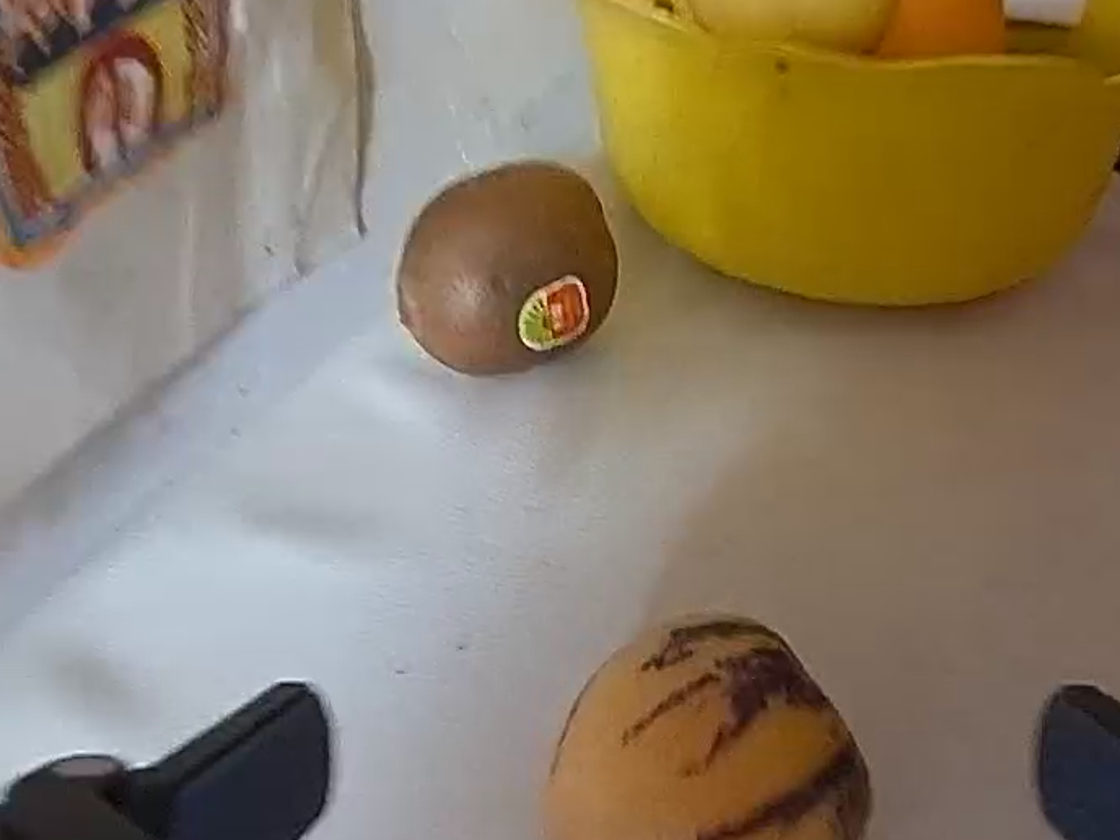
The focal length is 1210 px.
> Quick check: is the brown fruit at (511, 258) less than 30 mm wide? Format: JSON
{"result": false}
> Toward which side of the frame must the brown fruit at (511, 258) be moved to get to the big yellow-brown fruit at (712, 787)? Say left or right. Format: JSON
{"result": "right"}
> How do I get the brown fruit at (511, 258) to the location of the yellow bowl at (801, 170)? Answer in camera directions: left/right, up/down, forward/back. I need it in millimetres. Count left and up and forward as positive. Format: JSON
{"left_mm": -77, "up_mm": 25, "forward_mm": 8}
